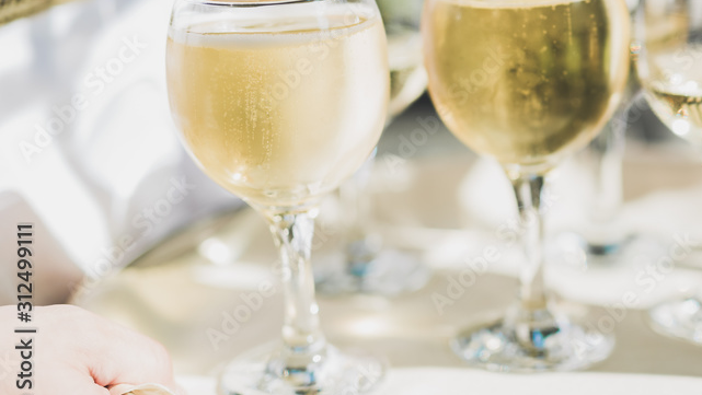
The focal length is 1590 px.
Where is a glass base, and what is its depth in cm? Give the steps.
Pixel: (298, 386)
Opposite edges: (217, 388), (383, 373)
Size in pixels = sqrt((383 - 217)**2 + (388 - 373)**2) = 167 px
True size ~ 6.2 cm
Distance from the camera = focal length * true size / size in pixels = 1590 * 6.2 / 167 = 59.0 cm
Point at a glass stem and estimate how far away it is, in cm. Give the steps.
Pixel: (298, 290)
Opposite edges: (291, 213), (305, 369)
Size in pixels = sqrt((305 - 291)**2 + (369 - 213)**2) = 157 px
True size ~ 5.9 cm
Distance from the camera = focal length * true size / size in pixels = 1590 * 5.9 / 157 = 59.8 cm
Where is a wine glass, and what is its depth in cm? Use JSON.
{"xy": [282, 140], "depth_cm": 55.6}
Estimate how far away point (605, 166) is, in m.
0.769
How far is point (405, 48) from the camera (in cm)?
69.4
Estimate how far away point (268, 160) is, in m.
0.559
